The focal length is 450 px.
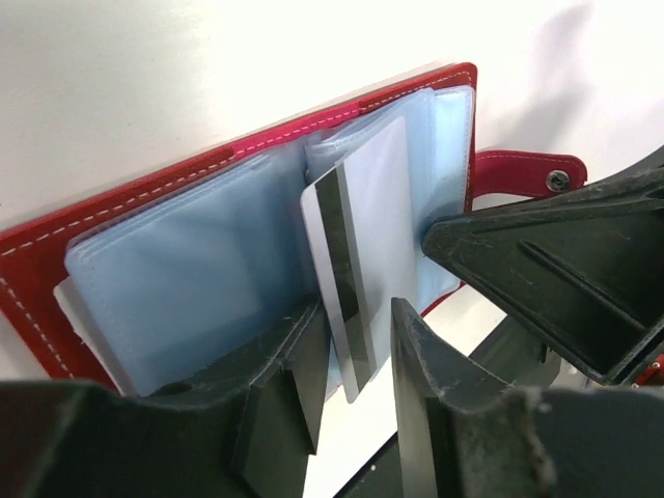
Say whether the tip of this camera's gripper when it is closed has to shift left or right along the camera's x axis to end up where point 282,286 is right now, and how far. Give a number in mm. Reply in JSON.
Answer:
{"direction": "left", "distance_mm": 23}

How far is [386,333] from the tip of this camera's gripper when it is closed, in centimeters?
2.5

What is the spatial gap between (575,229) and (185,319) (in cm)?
12.5

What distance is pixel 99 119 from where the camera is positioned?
9.6 cm

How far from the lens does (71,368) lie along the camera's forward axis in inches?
4.13

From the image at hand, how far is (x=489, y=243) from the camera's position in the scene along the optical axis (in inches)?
6.21

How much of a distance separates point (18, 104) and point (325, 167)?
6.8 centimetres

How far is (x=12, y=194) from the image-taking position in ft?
0.30

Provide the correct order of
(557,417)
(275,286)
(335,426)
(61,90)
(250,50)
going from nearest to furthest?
(557,417), (61,90), (250,50), (275,286), (335,426)

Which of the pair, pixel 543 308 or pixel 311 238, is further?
pixel 543 308

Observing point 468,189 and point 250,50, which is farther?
point 468,189

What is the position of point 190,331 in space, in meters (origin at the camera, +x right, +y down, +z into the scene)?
(-0.036, 0.021, 0.117)

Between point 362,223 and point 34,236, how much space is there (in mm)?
81

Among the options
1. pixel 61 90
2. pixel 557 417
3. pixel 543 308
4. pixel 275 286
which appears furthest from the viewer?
pixel 543 308

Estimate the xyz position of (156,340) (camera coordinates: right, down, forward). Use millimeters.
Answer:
(-42, 22, 112)

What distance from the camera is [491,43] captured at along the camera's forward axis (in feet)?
0.58

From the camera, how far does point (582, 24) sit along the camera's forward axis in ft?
0.74

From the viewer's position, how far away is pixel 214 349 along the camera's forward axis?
0.12 meters

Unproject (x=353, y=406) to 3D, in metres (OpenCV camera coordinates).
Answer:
(0.009, 0.067, 0.192)

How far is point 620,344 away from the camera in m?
0.15

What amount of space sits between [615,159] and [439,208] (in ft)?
0.79

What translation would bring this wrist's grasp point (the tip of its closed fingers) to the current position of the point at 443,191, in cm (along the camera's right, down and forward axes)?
(3.5, -4.1, 2.3)

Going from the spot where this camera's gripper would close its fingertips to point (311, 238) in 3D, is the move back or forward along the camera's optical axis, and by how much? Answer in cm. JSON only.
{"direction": "back", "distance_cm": 2.6}

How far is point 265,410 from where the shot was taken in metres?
0.07

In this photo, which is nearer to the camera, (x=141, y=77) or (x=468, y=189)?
(x=141, y=77)

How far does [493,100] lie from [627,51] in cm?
16.4

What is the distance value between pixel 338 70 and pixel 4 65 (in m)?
0.08
